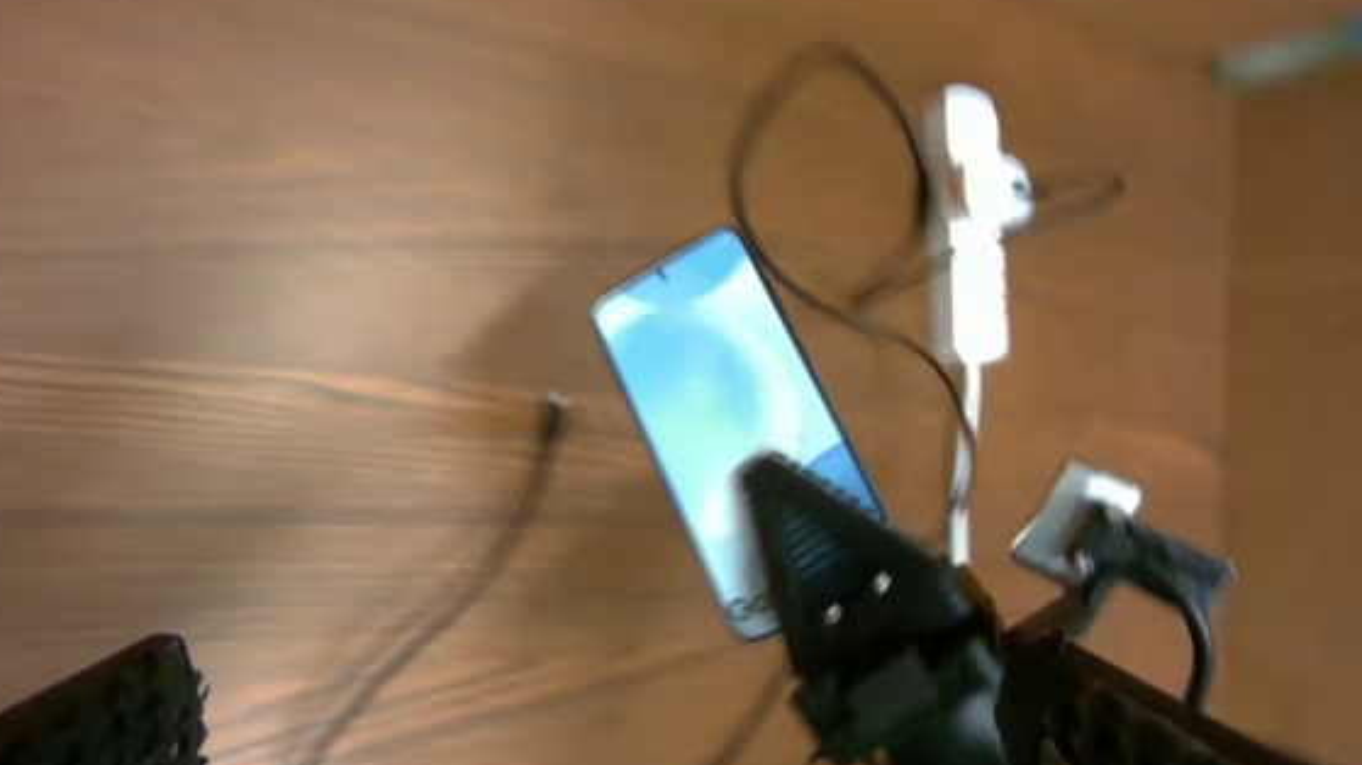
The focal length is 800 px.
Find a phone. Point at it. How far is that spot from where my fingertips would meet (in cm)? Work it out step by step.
Where the fingertips would meet: pixel (581, 683), depth ≈ 9.5 cm
Phone: pixel (719, 386), depth ≈ 32.5 cm
Forward = object depth - fingertip depth = 32.5 - 9.5 = 23.0 cm
Right of the fingertips ≈ 5.4 cm
Down from the fingertips ≈ -4.1 cm
Distance = sqrt(forward^2 + right^2 + down^2) = sqrt(23.0^2 + 5.4^2 + (-4.1)^2) = 24.0 cm
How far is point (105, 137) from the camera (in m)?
0.384
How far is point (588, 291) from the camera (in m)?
0.502
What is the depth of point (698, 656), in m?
0.538
